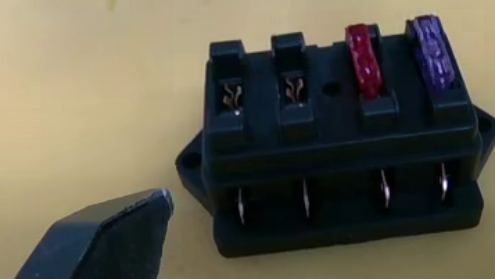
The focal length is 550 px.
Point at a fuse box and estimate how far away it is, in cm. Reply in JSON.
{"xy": [341, 143], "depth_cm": 11.7}
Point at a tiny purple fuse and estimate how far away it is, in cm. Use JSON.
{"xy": [431, 53], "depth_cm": 12.0}
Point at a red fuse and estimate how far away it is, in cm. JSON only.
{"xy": [366, 64], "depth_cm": 12.4}
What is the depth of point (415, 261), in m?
0.127
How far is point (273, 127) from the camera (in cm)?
12.2
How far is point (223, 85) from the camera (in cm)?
13.0
